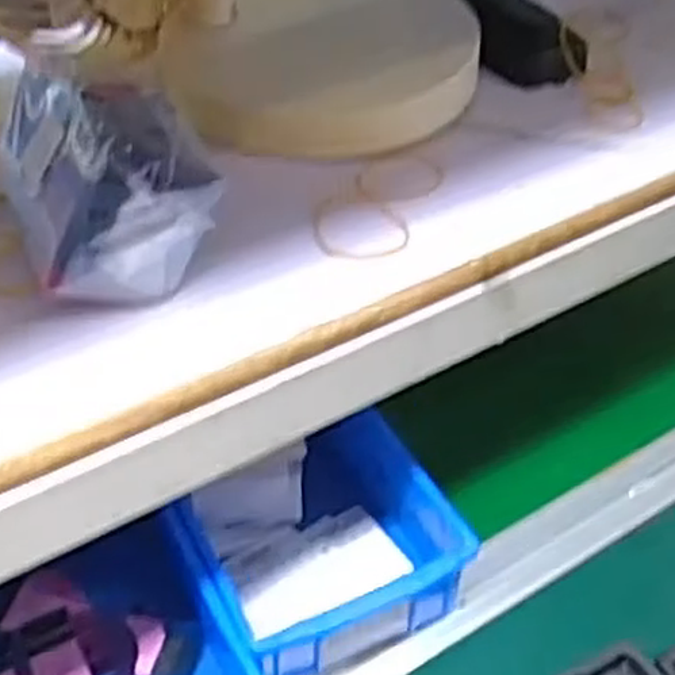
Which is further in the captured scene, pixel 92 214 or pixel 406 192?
pixel 406 192

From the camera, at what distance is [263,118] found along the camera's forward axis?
0.48 metres

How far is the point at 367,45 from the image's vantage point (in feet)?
1.71

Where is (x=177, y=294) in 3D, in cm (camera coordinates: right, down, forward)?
(-6.5, -1.7, 40.6)

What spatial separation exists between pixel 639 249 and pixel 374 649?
255 mm

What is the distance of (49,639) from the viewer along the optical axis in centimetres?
51.6

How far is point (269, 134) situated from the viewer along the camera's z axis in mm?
482

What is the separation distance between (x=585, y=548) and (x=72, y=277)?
36.2 centimetres

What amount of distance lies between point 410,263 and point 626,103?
0.18 m

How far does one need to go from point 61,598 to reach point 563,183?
13.36 inches

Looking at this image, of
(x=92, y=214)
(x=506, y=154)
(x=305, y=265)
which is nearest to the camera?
(x=92, y=214)

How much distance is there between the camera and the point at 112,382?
38.7 cm

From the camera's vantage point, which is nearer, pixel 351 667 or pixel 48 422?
pixel 48 422

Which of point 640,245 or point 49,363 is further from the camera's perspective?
point 640,245

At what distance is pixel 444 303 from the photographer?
42.7 centimetres

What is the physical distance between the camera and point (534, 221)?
448 millimetres

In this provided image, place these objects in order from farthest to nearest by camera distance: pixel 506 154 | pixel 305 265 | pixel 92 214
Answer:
pixel 506 154
pixel 305 265
pixel 92 214

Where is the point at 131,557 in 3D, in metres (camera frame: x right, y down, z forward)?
(-0.114, 0.123, 0.550)

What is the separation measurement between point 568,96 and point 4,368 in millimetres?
319

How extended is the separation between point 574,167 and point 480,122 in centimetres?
5.6

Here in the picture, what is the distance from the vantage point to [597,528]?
60.4 centimetres

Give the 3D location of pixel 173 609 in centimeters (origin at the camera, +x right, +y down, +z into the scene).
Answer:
(-8.9, 14.7, 53.3)

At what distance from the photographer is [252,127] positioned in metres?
0.48
